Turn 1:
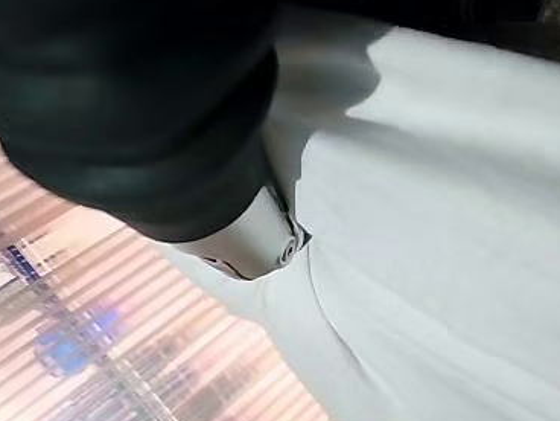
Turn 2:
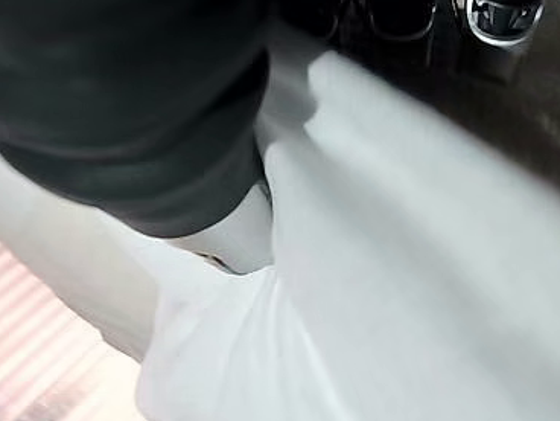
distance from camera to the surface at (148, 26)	8.0 cm
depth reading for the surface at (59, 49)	7.7 cm
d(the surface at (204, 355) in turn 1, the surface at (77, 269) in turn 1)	34.5 cm
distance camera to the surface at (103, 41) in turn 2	7.8 cm
